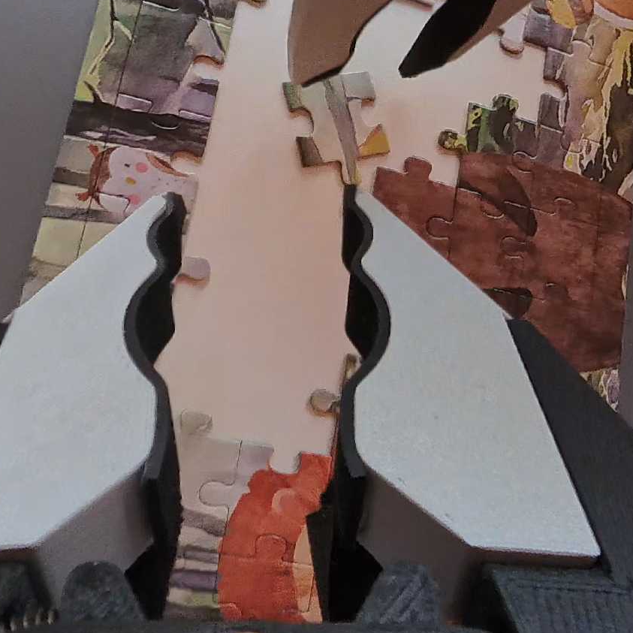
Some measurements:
distance from the surface at (54, 579) to the surface at (218, 592) is roughly 5.5 inches
Measured from the camera, the surface at (218, 592) is 7.6 inches away.
In the comparison between the surface at (302, 469) and the surface at (54, 579), the closer to the camera is the surface at (54, 579).
The surface at (226, 213) has a depth from the camera of 7.8 inches.
The distance between the lens and the surface at (538, 203) is 9.4 inches.
The camera sees the surface at (107, 621) at a depth of 2.2 inches.
